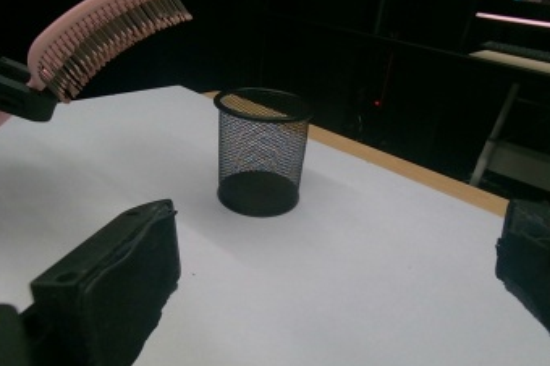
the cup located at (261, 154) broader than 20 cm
No.
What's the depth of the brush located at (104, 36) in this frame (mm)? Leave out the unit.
247
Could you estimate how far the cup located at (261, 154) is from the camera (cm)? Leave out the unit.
30.2
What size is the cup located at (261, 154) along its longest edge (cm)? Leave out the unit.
12.6
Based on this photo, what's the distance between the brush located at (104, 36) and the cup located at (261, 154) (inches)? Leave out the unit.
5.6
